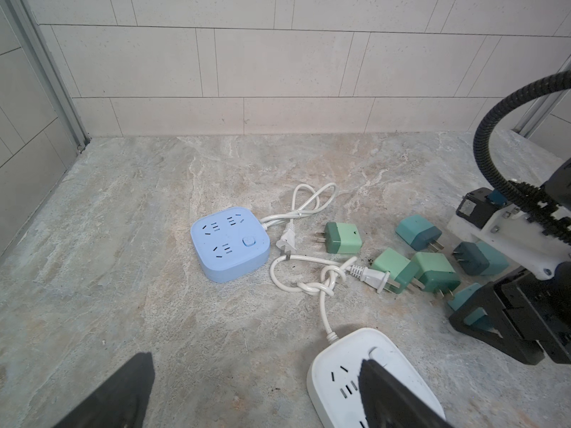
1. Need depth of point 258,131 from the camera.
Point 258,131 has a depth from the camera of 64.3 cm.
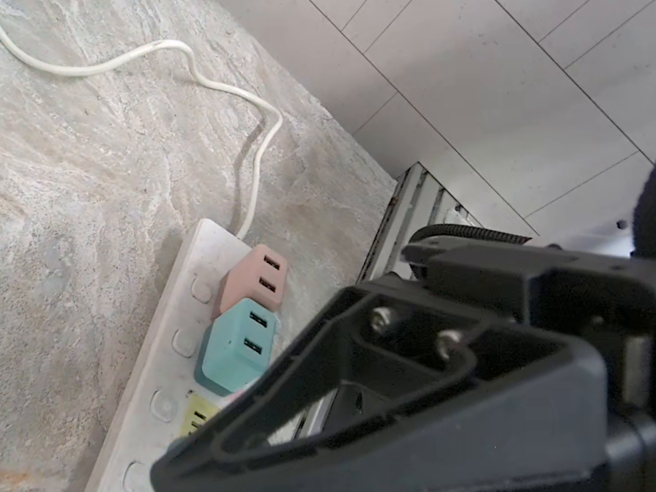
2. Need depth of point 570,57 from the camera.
Point 570,57 has a depth from the camera of 61.5 cm.
